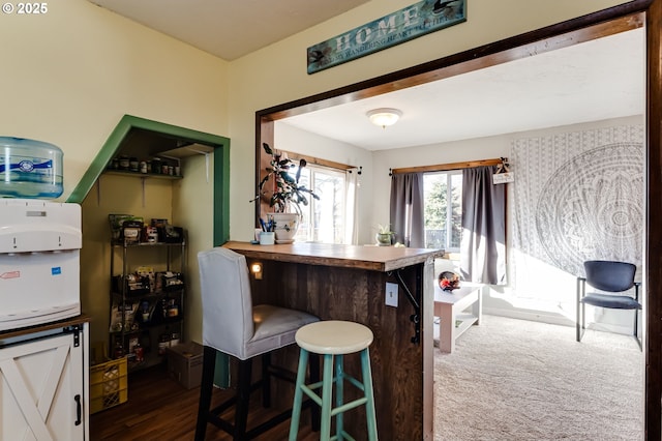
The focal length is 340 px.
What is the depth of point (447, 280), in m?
3.881
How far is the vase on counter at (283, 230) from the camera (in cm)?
227.3
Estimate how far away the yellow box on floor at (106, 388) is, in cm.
232.2
